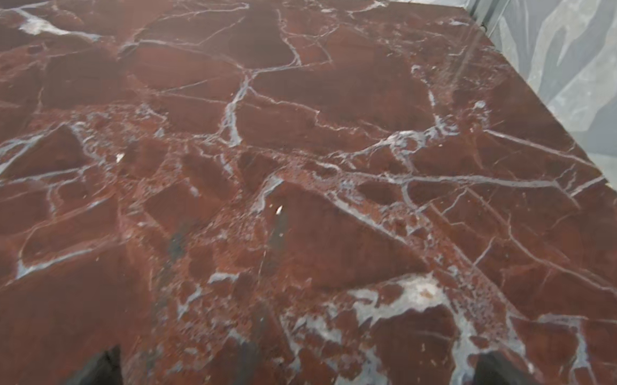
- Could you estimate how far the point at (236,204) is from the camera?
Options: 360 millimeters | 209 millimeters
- 209 millimeters
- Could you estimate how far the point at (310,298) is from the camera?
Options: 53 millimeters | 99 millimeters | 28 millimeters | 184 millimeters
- 184 millimeters
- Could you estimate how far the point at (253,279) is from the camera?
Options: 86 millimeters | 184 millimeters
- 184 millimeters
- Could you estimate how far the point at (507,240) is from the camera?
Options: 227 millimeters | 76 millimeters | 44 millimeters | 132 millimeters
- 227 millimeters
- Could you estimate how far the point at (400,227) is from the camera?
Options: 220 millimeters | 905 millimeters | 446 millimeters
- 220 millimeters
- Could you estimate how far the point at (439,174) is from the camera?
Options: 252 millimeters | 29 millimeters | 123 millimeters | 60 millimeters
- 252 millimeters
